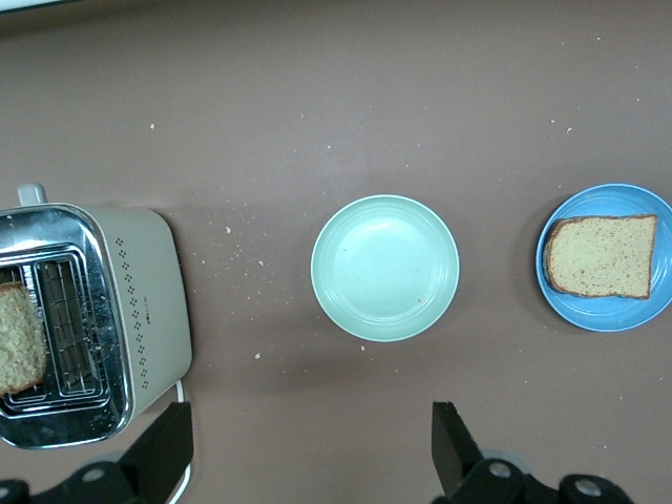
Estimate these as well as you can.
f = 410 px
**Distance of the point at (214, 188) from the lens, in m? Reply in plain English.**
It's about 0.570 metres away.

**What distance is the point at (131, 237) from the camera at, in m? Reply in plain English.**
That's 0.454 metres.

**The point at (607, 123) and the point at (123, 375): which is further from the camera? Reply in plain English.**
The point at (607, 123) is further.

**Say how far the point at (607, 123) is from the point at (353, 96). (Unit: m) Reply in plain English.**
0.345 metres

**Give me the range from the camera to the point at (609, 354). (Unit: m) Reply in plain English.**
Somewhere near 0.570 metres.

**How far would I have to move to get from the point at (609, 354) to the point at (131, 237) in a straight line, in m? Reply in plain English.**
My estimate is 0.645 metres.

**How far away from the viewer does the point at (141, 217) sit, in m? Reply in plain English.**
Somewhere near 0.499 metres.

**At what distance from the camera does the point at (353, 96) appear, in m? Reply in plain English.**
The depth is 0.553 metres.

